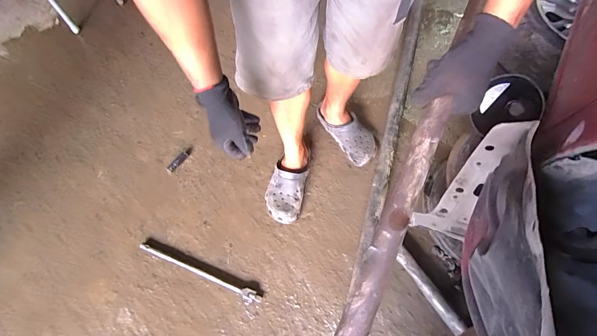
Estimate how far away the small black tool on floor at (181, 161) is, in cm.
103.0
